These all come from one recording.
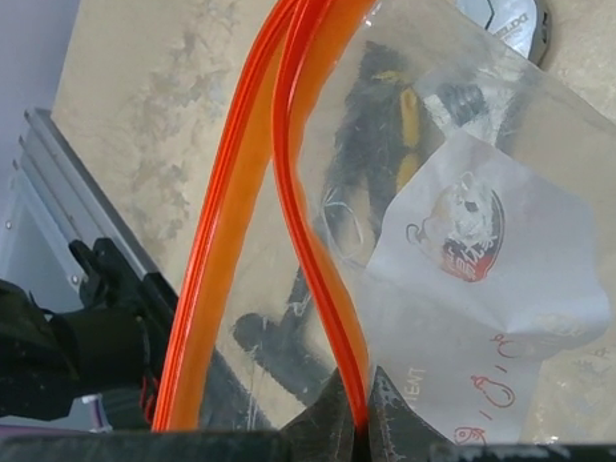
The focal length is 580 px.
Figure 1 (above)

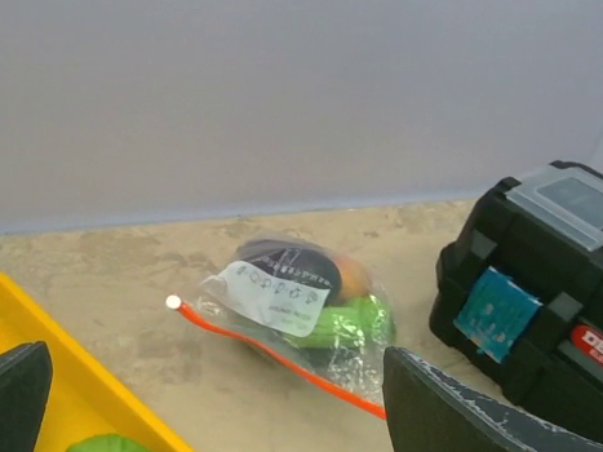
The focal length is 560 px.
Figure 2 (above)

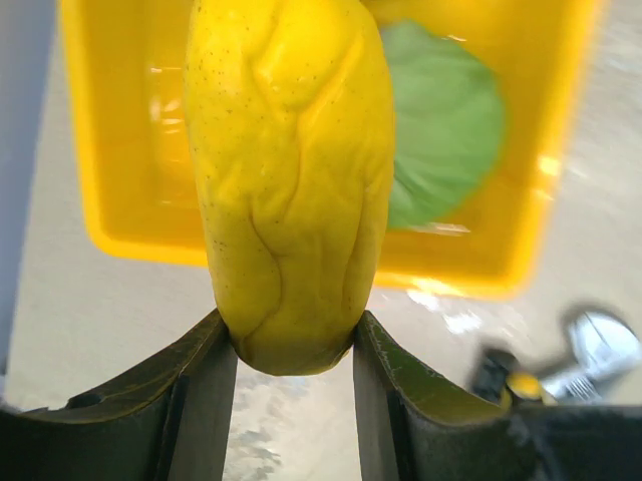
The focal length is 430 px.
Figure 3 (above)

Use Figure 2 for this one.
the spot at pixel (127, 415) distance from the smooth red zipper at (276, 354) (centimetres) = 15
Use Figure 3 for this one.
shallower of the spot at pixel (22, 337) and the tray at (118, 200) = tray at (118, 200)
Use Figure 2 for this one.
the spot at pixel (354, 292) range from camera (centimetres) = 59
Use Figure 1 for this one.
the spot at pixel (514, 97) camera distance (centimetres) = 25
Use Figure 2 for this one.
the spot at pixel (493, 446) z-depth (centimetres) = 8
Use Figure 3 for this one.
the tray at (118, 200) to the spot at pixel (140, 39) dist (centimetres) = 10
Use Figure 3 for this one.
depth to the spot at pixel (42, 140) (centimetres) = 30
